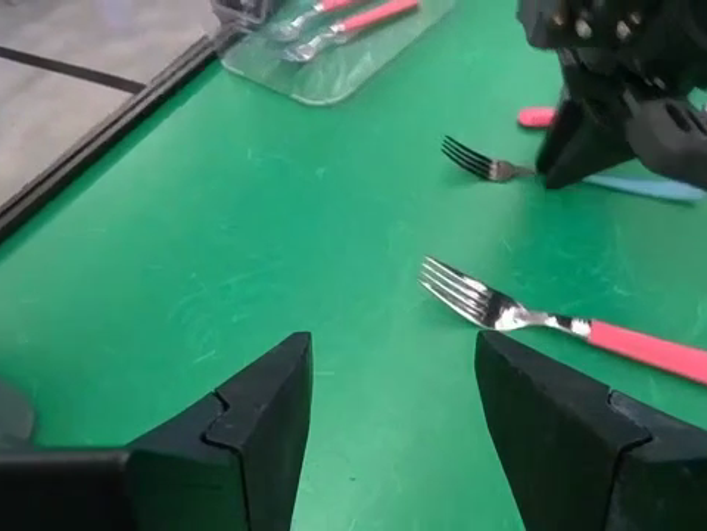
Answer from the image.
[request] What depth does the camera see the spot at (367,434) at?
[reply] 24.4 centimeters
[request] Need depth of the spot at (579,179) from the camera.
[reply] 30.9 centimeters
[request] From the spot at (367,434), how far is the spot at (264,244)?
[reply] 14.8 centimeters
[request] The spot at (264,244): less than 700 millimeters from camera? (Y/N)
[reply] Y
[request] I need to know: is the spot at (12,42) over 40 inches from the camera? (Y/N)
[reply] Y
